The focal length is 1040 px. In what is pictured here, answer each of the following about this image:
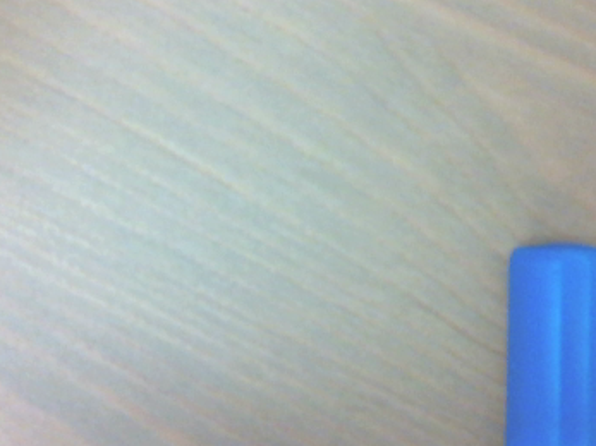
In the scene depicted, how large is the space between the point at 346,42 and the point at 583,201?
0.041 meters

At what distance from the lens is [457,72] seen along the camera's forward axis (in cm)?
15.0

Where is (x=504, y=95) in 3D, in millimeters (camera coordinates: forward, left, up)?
(150, -30, 19)

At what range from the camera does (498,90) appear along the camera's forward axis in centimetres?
15.0

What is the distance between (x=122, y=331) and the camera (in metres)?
0.151

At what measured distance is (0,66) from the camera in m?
0.149

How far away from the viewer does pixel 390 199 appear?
15.0 centimetres

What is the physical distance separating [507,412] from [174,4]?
0.242ft

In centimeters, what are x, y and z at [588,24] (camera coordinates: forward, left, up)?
(14.9, -4.2, 2.9)

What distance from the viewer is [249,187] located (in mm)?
150

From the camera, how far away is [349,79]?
0.149 meters

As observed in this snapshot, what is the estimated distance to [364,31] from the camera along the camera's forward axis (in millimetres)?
149

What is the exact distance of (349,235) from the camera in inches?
5.92

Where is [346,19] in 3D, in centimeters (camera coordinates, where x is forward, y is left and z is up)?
(14.9, -0.7, 2.9)

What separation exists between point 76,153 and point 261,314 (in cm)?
3.5

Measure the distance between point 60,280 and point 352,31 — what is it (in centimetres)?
5.5

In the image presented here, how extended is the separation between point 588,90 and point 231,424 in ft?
0.233
